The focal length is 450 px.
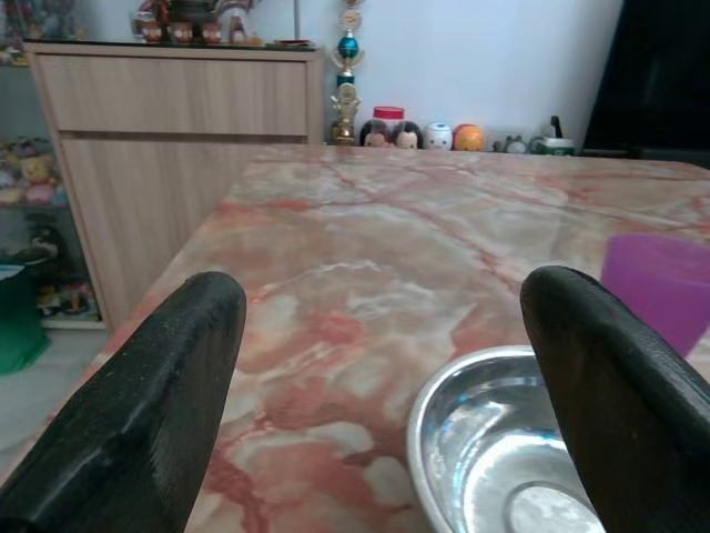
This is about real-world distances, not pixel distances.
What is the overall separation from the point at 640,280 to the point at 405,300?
0.172m

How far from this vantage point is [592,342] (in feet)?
0.248

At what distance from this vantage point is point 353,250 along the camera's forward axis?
46.6 centimetres

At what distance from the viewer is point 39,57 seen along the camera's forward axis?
90.9cm

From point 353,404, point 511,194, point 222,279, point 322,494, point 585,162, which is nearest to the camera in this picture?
point 222,279

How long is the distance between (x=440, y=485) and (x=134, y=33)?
1096 mm

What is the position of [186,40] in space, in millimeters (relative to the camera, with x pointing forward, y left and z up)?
(932, 354, 467)

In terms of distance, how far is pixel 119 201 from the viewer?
1.066m

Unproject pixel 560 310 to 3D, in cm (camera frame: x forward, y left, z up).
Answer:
(8.9, -4.0, -0.9)

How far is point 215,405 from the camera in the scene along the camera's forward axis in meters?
0.084

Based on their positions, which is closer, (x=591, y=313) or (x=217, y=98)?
(x=591, y=313)

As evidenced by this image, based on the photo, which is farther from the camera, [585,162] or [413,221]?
[585,162]

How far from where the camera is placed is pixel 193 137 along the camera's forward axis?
0.998m

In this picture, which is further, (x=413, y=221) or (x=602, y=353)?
(x=413, y=221)

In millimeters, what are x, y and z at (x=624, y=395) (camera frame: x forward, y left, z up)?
(67, -39, -19)

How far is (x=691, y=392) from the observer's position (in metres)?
0.060

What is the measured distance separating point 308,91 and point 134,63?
35.4cm

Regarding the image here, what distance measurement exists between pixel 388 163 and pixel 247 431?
0.621m

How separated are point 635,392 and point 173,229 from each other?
1153 mm

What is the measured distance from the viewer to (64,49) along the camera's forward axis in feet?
2.954

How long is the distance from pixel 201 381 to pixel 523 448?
213 mm

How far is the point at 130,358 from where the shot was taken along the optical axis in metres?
0.066

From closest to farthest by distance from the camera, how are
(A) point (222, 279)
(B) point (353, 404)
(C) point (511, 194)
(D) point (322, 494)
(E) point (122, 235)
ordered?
1. (A) point (222, 279)
2. (D) point (322, 494)
3. (B) point (353, 404)
4. (C) point (511, 194)
5. (E) point (122, 235)
